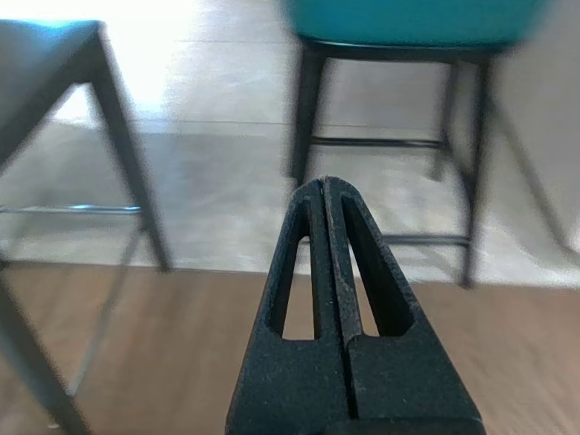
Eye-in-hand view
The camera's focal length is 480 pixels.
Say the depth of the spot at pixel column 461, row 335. I'd say 94.1 centimeters.
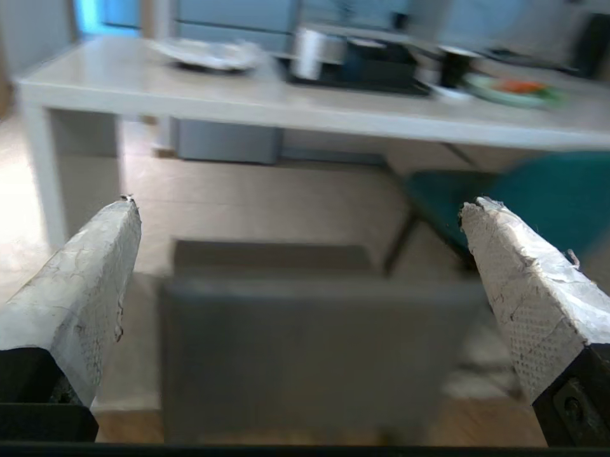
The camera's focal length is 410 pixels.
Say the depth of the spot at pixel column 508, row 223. I'd say 11.4 centimeters.
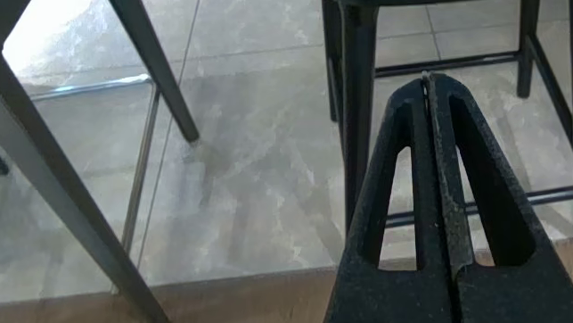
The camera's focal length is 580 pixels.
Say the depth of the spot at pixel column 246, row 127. I'd say 119.7 centimeters.
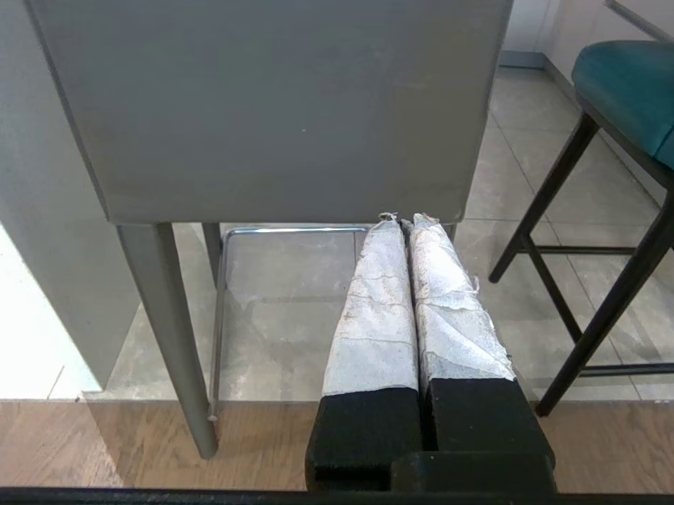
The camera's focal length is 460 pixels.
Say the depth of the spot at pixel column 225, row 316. I'd say 103.1 centimeters.
